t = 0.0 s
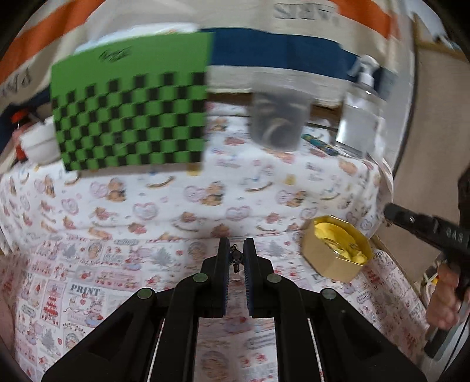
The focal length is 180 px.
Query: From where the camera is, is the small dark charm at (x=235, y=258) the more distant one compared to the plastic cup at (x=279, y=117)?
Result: no
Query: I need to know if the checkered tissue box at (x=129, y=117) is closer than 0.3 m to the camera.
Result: yes
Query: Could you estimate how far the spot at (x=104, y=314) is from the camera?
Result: 0.139 m
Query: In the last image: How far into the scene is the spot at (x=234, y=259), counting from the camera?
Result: 0.114 m
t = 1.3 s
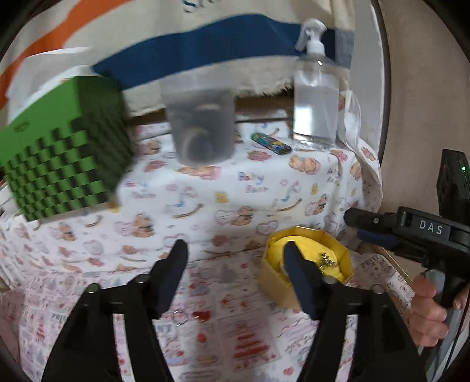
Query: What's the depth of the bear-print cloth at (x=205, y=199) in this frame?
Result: 0.208 m
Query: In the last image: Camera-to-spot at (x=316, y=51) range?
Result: 0.172 m
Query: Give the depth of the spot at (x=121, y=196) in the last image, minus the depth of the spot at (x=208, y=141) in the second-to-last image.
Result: -0.057 m
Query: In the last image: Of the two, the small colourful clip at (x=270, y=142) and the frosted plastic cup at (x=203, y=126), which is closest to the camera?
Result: the frosted plastic cup
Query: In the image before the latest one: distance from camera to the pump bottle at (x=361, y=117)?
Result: 0.250 m
